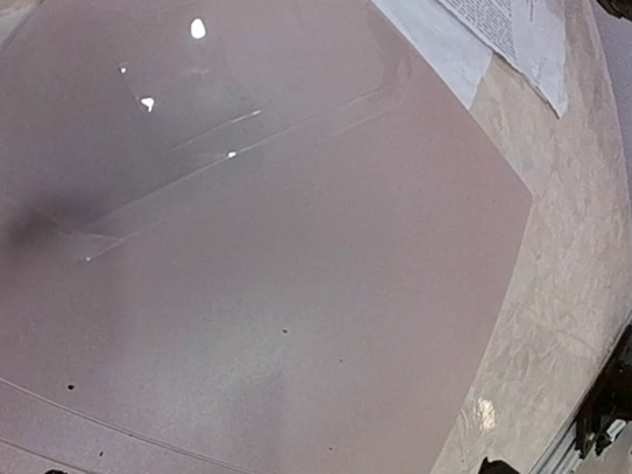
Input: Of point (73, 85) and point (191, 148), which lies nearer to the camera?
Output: Should be point (73, 85).
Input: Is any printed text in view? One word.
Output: Yes
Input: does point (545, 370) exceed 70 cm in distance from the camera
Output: no
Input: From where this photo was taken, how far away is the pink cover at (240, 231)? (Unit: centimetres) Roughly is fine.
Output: Looks like 19 cm.
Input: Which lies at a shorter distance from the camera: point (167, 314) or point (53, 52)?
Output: Point (53, 52), I think.
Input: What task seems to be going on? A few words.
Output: Unclear from this view
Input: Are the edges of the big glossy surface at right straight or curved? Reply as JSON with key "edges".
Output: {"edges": "straight"}
